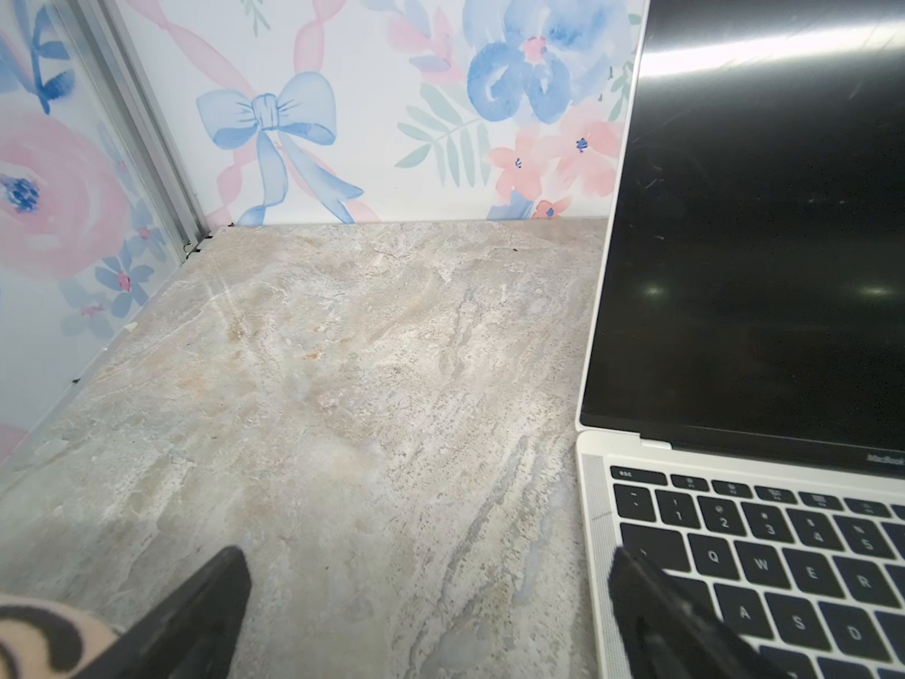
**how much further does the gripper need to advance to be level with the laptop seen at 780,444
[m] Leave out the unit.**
0.088

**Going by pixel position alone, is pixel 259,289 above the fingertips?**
yes

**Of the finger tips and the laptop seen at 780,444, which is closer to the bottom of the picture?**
the finger tips

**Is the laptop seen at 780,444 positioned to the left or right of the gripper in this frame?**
right

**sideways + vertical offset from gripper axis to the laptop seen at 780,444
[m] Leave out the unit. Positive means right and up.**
[0.177, -0.041]

